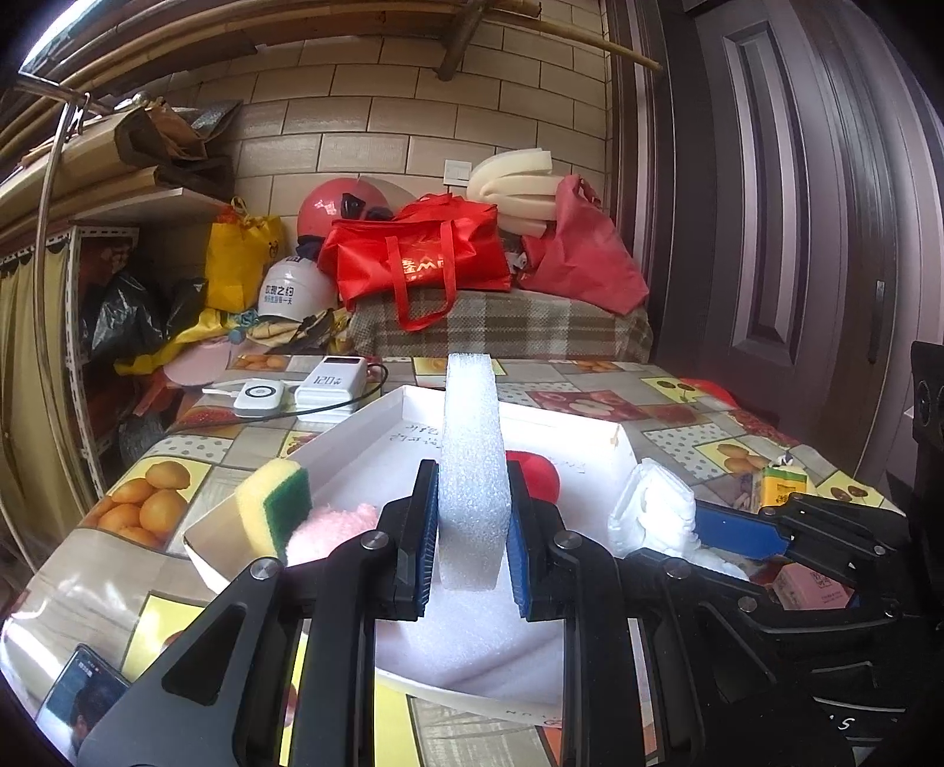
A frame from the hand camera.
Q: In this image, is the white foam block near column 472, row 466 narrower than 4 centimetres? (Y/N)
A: Y
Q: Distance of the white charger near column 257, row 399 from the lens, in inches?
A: 15.2 inches
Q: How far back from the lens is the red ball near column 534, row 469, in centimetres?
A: 24.5 centimetres
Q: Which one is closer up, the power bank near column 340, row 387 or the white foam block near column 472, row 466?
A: the white foam block
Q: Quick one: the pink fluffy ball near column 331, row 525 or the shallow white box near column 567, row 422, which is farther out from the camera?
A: the shallow white box
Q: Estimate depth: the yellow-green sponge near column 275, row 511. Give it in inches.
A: 6.5 inches
